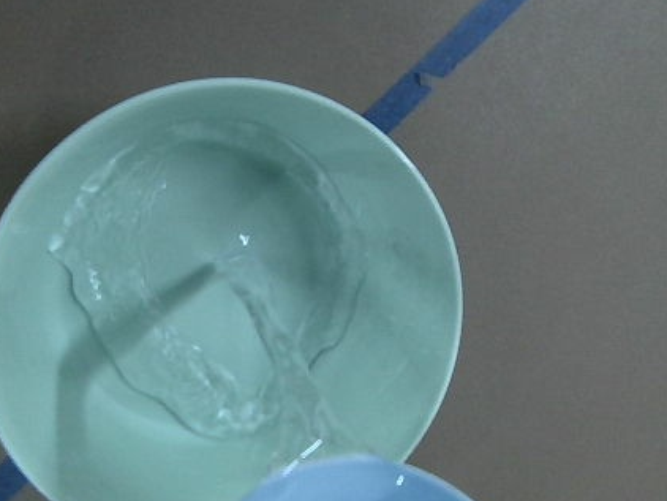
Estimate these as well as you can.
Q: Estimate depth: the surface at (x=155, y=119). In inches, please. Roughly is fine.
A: 7 in
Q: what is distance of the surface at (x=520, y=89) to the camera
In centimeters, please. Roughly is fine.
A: 24 cm
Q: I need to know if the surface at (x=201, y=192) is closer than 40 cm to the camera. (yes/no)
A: Yes
